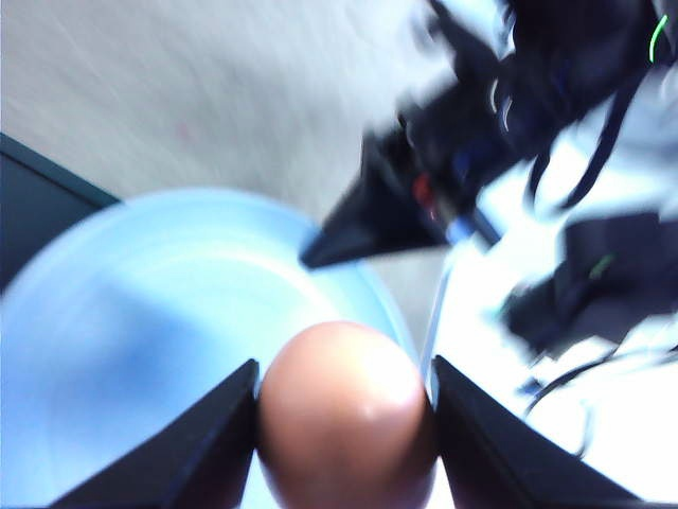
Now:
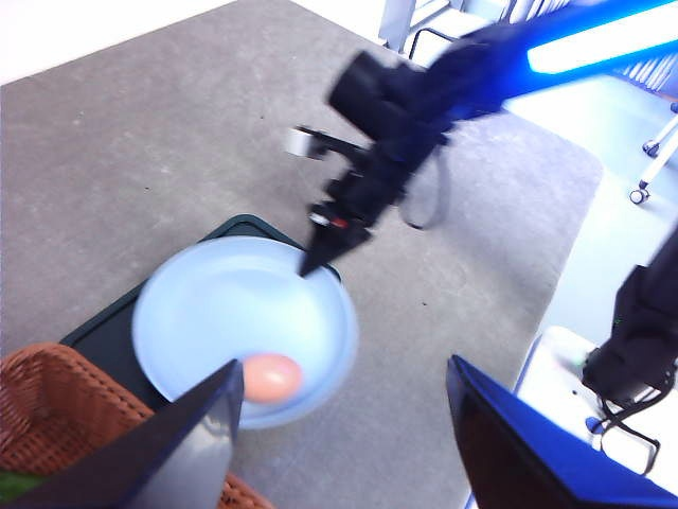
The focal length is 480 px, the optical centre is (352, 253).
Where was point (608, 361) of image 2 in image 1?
[547, 303]
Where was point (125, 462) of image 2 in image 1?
on the gripper
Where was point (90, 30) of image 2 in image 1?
out of view
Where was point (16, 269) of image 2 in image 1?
out of view
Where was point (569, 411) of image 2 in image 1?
[496, 372]
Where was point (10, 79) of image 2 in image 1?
out of view
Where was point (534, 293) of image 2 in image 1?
hidden
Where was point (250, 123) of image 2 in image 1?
out of view
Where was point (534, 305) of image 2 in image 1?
hidden
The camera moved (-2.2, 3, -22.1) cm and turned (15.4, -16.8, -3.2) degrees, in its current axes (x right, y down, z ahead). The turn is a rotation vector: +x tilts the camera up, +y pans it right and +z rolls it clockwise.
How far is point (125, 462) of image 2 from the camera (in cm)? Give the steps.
Match in image 1: it moves with the camera, so can't triangulate
Depth by eye ≈ 7.8 cm
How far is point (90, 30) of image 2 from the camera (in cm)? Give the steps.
Match in image 1: out of view, so can't triangulate
Depth by eye ≈ 78.1 cm
